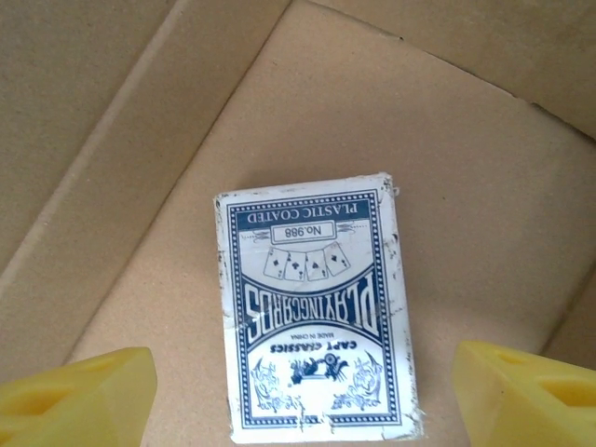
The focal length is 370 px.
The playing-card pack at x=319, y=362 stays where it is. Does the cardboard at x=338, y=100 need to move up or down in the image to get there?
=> down
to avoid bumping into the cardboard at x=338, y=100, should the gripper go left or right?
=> left
